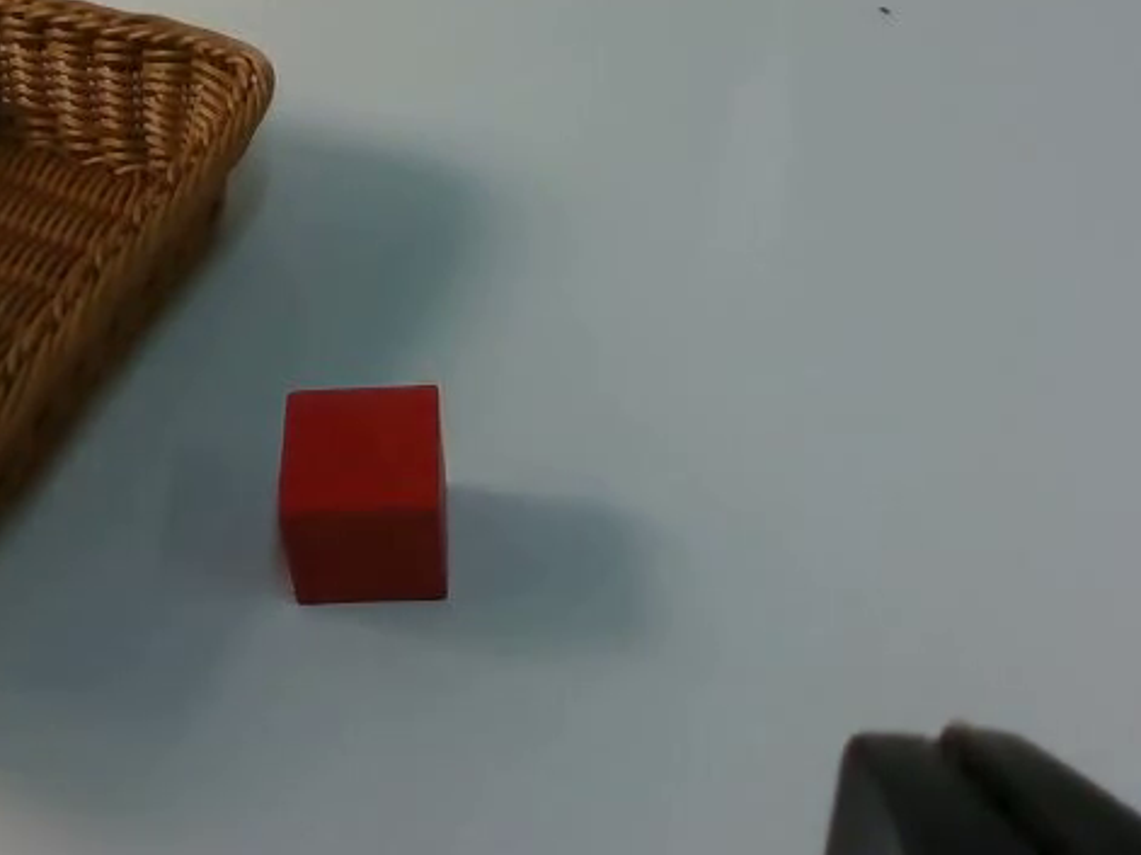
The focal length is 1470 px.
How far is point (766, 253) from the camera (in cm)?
56.6
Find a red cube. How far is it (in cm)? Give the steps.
Position in the image: (364, 529)
Opposite edges: (362, 391), (362, 601)
Size in pixels = 601 - 391 = 210 px
Physical size ≈ 6.8 cm
Distance from the camera = focal length · physical size / size in pixels = 1470 · 6.8 / 210 = 47.6 cm
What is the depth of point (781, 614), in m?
0.460
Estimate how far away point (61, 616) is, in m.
0.485
